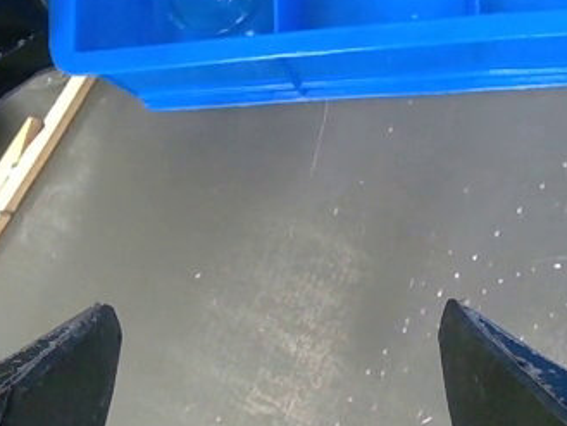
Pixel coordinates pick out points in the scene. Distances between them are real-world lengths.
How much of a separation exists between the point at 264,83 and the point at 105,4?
3.17 inches

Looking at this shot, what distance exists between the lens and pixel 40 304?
0.367 metres

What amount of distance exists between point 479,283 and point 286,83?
132 millimetres

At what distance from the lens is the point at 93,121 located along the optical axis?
0.369 m

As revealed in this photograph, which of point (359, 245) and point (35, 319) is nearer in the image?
point (359, 245)

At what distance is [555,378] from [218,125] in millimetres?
273

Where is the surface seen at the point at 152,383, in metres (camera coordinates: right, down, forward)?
(-0.068, 0.089, 0.350)

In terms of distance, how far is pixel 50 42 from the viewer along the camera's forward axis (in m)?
0.284

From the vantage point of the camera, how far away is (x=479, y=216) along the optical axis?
0.322 m

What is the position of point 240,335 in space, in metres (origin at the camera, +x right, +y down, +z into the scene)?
(-0.022, 0.062, 0.342)

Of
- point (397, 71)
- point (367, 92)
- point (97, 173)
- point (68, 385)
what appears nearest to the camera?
point (68, 385)

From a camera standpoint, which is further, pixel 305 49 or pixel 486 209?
pixel 486 209

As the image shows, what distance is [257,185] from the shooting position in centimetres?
34.7

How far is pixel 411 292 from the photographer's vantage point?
1.069 feet

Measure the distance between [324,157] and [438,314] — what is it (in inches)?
3.75

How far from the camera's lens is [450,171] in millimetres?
327

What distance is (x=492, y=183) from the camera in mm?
322

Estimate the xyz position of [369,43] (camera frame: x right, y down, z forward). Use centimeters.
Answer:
(3.2, -6.3, 25.3)

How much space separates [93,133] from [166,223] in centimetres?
6.5

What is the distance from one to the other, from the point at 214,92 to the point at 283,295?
0.349ft

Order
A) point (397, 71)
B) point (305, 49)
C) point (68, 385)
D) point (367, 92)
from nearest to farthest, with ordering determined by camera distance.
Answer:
1. point (68, 385)
2. point (305, 49)
3. point (397, 71)
4. point (367, 92)

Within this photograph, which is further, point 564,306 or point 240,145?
point 240,145

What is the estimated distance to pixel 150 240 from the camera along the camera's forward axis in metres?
0.356
